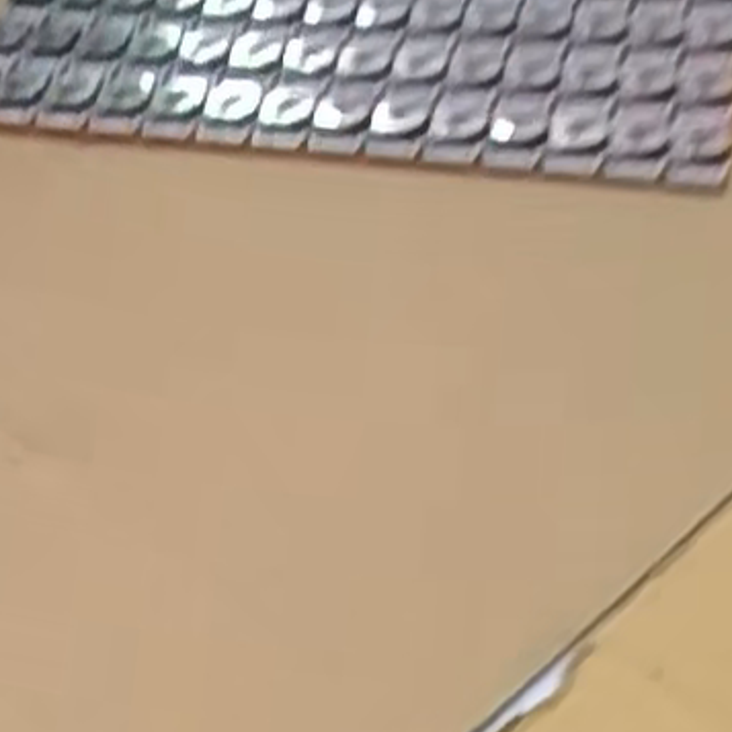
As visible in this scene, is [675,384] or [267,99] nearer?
[675,384]

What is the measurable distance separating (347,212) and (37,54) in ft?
0.426

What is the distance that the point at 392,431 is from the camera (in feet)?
1.255

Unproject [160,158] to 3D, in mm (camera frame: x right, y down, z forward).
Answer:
(-64, -64, 448)

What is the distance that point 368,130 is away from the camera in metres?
0.444

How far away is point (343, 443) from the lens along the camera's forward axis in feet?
1.287

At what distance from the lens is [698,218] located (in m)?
0.415

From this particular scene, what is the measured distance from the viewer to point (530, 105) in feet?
1.462

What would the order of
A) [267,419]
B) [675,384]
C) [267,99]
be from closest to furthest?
[675,384], [267,419], [267,99]

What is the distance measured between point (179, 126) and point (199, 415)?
3.90 inches

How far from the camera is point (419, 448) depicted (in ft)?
1.247

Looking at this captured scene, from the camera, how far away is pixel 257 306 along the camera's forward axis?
1.396 feet

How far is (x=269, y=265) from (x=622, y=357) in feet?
0.372

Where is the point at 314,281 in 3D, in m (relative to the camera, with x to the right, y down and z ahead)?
(-0.015, -0.024, 0.413)

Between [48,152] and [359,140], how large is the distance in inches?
3.91

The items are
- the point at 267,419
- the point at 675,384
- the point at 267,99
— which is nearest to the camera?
the point at 675,384

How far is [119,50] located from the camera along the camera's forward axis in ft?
1.616

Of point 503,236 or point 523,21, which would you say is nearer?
point 503,236

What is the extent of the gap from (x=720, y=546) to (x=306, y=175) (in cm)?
18.3

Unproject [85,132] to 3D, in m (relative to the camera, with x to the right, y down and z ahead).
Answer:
(-0.089, -0.073, 0.454)

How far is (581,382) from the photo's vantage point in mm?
373

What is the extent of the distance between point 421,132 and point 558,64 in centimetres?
5.4
